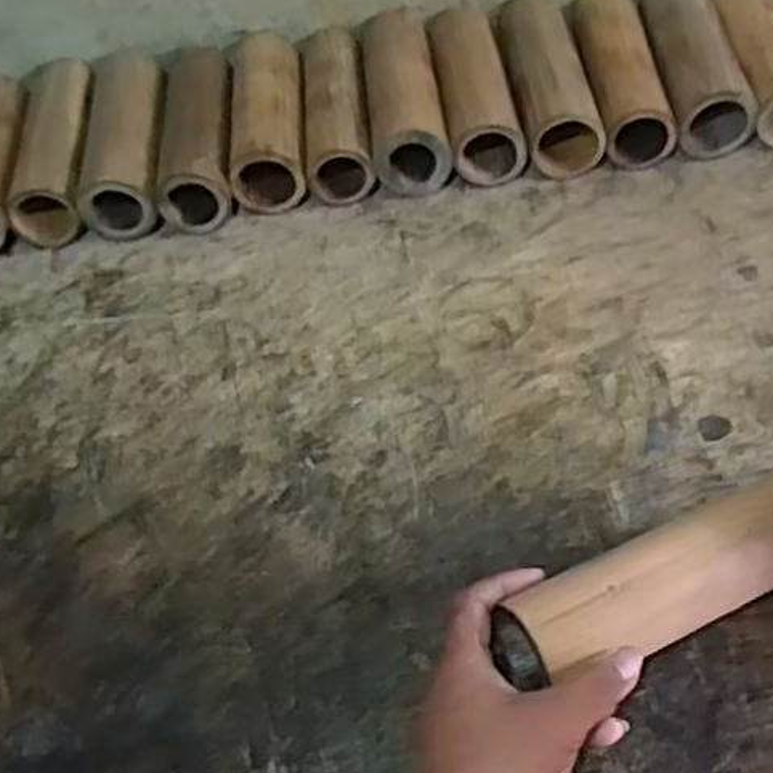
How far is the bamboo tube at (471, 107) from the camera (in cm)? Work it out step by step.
Endpoints: (453, 6), (498, 185)
Actual span: about 14.6 cm
Span in the image = sqrt((498 - 453)^2 + (185 - 6)^2) = 185 px
Focal length: about 990 px
Distance = focal length * actual span / span in the image = 990 * 14.6 / 185 = 78.1 cm
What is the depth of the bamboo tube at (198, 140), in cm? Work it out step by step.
Endpoints: (194, 47), (194, 234)
Actual span: about 14.7 cm
Span in the image = 234 - 47 = 187 px
Distance = focal length * actual span / span in the image = 990 * 14.7 / 187 = 77.8 cm
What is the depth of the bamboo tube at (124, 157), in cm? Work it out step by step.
Endpoints: (120, 52), (117, 240)
Actual span: about 14.9 cm
Span in the image = sqrt((120 - 117)^2 + (240 - 52)^2) = 188 px
Distance = focal length * actual span / span in the image = 990 * 14.9 / 188 = 78.5 cm
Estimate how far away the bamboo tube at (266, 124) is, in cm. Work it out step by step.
Endpoints: (267, 32), (266, 215)
Actual span: about 14.5 cm
Span in the image = sqrt((267 - 266)^2 + (215 - 32)^2) = 183 px
Distance = focal length * actual span / span in the image = 990 * 14.5 / 183 = 78.4 cm
